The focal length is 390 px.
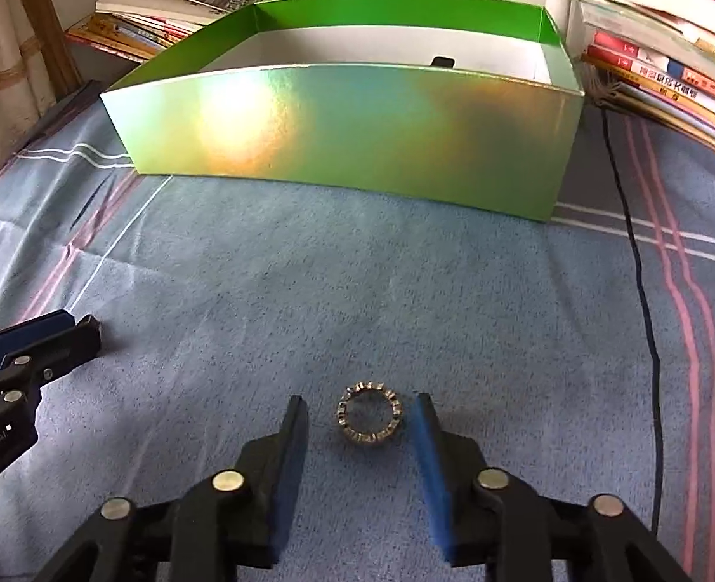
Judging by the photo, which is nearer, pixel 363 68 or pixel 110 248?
pixel 363 68

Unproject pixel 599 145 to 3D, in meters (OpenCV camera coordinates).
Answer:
(0.165, -0.101, 0.217)

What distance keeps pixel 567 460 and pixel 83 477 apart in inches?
7.42

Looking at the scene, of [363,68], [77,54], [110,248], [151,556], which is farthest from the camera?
[77,54]

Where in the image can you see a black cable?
[644, 308]

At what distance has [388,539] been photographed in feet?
0.34

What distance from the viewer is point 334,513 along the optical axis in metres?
0.11

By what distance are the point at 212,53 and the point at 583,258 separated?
322 mm

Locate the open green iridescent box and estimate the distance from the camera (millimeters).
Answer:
(349, 130), 172 millimeters

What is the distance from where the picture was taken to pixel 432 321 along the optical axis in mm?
151

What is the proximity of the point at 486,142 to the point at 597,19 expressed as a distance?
0.564 ft

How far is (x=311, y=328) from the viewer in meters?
0.15

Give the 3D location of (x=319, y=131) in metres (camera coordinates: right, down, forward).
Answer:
(-0.018, -0.077, 0.177)

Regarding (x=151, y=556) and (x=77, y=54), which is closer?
(x=151, y=556)

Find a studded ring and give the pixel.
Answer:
(368, 419)

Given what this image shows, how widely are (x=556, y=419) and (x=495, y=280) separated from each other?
6.4cm

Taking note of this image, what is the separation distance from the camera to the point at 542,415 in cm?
12.2

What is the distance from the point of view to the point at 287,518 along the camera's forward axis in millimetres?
76

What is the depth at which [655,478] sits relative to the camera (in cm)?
9.8

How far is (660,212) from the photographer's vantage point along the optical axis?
17.7cm
